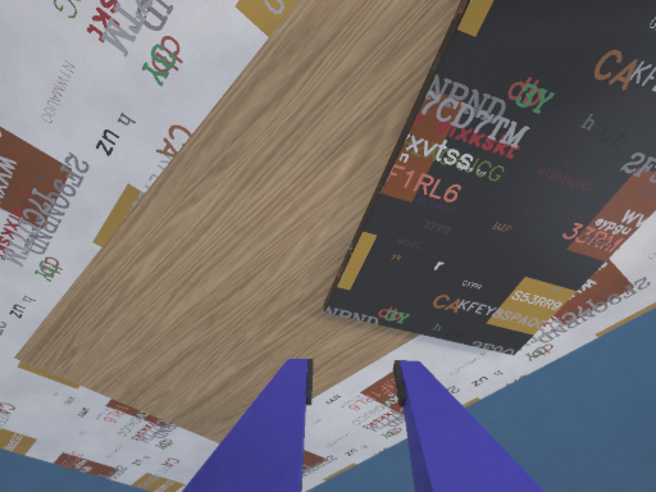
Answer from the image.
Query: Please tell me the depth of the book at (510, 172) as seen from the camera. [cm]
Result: 20.3 centimetres
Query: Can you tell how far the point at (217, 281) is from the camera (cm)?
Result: 25.9 centimetres
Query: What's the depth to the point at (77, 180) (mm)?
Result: 214 millimetres
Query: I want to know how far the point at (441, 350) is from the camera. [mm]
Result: 307 millimetres
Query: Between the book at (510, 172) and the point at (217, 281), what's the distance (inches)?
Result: 7.8 inches
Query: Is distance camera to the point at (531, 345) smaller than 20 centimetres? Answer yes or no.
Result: No
